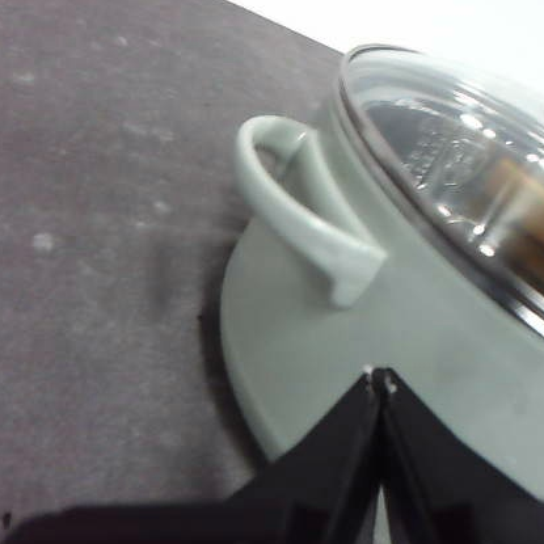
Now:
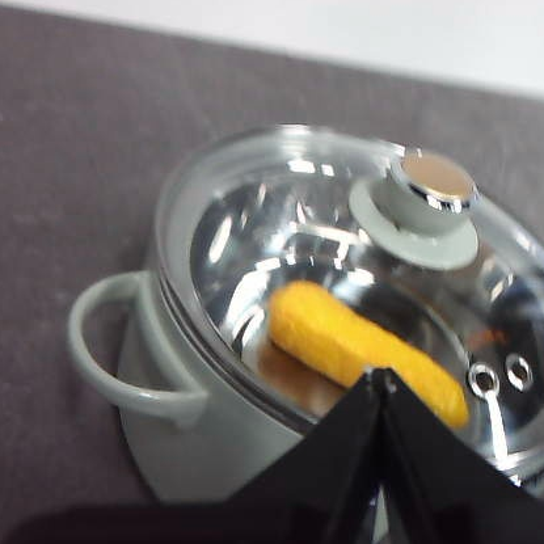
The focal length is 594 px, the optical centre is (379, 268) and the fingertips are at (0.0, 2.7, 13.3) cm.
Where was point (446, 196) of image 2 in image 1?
out of view
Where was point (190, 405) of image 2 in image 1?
[361, 264]
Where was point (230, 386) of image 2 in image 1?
[423, 241]
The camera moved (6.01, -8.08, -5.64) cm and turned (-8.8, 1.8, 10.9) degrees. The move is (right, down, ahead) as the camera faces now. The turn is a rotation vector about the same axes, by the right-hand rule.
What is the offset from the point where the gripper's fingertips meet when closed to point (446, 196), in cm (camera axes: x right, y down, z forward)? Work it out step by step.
Match in image 1: out of view, so can't triangulate
Depth by eye ≈ 27.0 cm
Right of the camera = (x - centre x) × depth / focal length = (446 - 379) × 27.0 / 594 = 3.0 cm
Down from the camera = (y - centre y) × depth / focal length = (196 - 268) × 27.0 / 594 = -3.3 cm
From the fingertips = (right, down, depth) - fingertips = (3.0, -3.3, 27.0) - (0.0, 2.7, 13.3) = (3.0, -6.0, 13.7) cm
Between the fingers? no
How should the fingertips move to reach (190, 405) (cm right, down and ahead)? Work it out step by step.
Match in image 1: (361, 264)
Lens distortion: small
With the camera's turn undone = (361, 264) rotated by (8.8, -1.8, -10.9) degrees = (333, 178)
Shift in y = 178 - 405 = -227 px
Pixels from centre = 178 - 268 = -90 px
Depth = (focal length × move down - pixels from centre × move ahead) / shift = (594 × (-8.08) - (-90) × (-5.64)) / (-227) = (-4799.52 - 507.6) / (-227) = -5307.12 / (-227) = 23.4 cm
Right of the camera = (x - centre x) × depth / focal length = (190 - 379) × 23.4 / 594 = -7.4 cm
Down from the camera = (y - centre y) × depth / focal length = (405 - 268) × 23.4 / 594 = 5.4 cm
From the fingertips = (right, down, depth) - fingertips = (-7.4, 5.4, 23.4) - (0.0, 2.7, 13.3) = (-7.4, 2.7, 10.1) cm
Between the fingers? no
